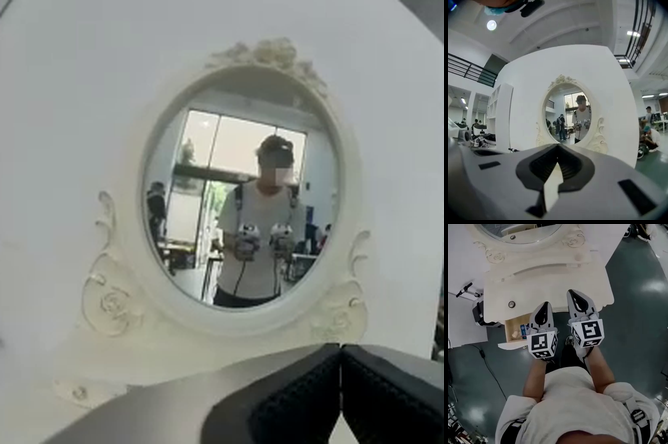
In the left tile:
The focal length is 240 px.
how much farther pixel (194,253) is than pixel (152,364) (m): 0.089
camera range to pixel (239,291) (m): 0.559
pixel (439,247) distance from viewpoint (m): 0.535
